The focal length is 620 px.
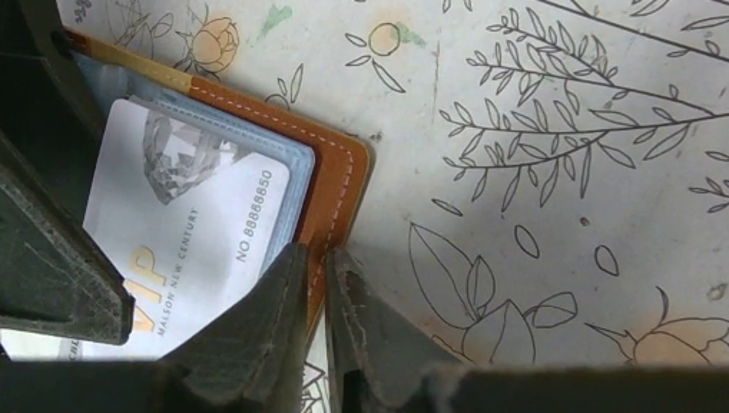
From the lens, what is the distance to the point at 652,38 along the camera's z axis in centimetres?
11.7

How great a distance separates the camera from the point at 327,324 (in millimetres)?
145

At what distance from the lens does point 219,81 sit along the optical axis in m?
0.176

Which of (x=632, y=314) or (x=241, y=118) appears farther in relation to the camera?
(x=241, y=118)

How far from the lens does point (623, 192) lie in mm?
120

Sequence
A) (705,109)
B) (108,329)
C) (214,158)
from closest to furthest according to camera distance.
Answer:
(705,109) → (108,329) → (214,158)

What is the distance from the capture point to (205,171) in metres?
0.157

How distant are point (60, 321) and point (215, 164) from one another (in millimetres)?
52

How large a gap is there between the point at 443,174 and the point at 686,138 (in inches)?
1.87

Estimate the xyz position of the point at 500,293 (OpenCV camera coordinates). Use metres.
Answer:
(0.028, 0.018, 0.133)

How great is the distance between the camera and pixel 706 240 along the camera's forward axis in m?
0.113

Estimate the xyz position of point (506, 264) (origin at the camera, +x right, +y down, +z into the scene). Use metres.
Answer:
(0.029, 0.012, 0.132)

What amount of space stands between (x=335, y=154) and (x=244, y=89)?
1.59 inches

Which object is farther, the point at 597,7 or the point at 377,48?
the point at 377,48

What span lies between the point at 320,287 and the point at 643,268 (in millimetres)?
72

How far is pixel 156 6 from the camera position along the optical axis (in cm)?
19.1

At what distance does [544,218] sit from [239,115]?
0.081 metres

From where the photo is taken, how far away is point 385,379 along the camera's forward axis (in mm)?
73

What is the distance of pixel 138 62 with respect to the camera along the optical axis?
0.175 m

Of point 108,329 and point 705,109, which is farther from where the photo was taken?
point 108,329

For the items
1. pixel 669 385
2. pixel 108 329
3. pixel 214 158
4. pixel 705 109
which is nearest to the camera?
pixel 669 385

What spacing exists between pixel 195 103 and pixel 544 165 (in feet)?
0.299

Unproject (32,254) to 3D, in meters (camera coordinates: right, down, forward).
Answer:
(-0.073, 0.011, 0.131)
